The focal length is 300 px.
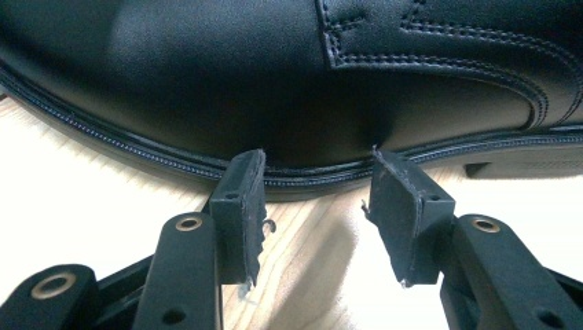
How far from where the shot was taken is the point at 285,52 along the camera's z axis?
0.089 m

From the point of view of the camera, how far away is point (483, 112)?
0.117 m

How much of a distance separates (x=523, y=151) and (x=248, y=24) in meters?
0.133

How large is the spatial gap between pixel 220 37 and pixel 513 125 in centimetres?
11.3

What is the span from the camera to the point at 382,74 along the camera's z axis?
98 millimetres

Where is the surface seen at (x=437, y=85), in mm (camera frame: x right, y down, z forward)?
(53, -28, 106)

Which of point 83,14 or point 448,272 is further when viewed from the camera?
point 83,14

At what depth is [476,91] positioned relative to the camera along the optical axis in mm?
109

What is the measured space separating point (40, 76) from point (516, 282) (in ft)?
0.488

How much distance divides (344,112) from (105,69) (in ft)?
0.274

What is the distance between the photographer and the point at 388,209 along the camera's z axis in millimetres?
89

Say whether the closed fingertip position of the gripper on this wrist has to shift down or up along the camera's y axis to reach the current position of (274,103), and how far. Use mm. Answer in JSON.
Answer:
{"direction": "up", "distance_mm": 28}

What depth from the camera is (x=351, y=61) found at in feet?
0.290

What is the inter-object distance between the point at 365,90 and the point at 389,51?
0.021 m

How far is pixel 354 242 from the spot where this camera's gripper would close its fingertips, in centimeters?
4.4

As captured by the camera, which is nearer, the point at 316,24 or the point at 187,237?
the point at 187,237

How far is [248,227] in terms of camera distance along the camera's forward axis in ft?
0.250

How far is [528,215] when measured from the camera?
6.28 inches

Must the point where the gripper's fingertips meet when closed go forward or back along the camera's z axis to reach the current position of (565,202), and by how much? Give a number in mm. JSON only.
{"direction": "forward", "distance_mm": 52}

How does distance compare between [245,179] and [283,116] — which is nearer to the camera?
[245,179]

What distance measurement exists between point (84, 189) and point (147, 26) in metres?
0.082

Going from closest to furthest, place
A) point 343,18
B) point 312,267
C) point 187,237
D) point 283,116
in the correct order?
point 187,237
point 343,18
point 283,116
point 312,267

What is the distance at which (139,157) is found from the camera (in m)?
0.107

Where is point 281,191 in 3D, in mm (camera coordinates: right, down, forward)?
(-3, 10, 110)

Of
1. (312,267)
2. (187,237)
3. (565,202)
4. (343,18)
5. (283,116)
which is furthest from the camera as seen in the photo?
(565,202)

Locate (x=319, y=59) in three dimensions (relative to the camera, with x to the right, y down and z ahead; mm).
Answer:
(9, -31, 89)

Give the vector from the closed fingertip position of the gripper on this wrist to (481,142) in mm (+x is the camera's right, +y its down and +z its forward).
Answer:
(68, -16, 8)
